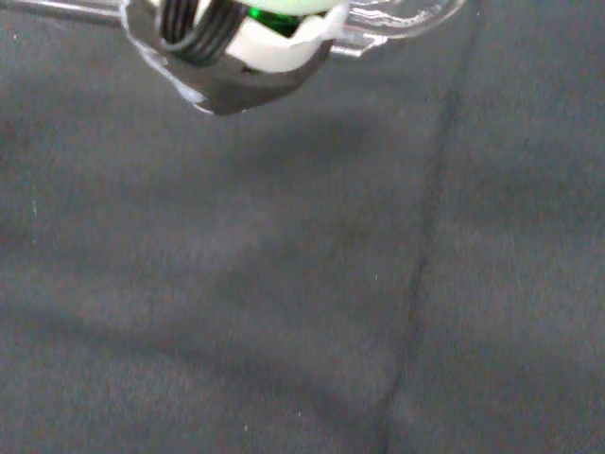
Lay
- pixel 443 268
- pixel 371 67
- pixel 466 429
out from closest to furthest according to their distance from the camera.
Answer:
pixel 466 429, pixel 443 268, pixel 371 67

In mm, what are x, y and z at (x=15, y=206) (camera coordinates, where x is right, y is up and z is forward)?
(-118, 9, 238)

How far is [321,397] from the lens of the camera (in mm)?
184

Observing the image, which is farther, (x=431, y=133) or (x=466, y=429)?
(x=431, y=133)

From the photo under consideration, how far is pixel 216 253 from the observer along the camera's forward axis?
217 millimetres

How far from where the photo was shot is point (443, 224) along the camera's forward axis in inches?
8.62

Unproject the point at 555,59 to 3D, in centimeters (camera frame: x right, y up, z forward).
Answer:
(11.4, 7.7, 26.6)

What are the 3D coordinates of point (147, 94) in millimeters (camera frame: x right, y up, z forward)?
(-73, 62, 270)

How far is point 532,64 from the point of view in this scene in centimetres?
26.4

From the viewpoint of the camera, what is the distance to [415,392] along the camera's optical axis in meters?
0.183

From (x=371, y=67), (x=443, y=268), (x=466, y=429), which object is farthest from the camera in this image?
(x=371, y=67)

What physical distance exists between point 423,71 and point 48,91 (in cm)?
17.6

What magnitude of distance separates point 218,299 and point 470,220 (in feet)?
0.323

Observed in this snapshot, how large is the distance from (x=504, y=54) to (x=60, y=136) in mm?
204

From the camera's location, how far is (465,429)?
176mm

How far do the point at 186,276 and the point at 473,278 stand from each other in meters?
0.103

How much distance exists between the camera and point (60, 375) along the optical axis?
19.5cm

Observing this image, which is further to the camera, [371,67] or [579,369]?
[371,67]

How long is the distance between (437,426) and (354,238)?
2.86 inches

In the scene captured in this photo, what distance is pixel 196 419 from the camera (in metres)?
0.183

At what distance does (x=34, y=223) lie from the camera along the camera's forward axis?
0.232 meters

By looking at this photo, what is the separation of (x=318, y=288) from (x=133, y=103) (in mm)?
129
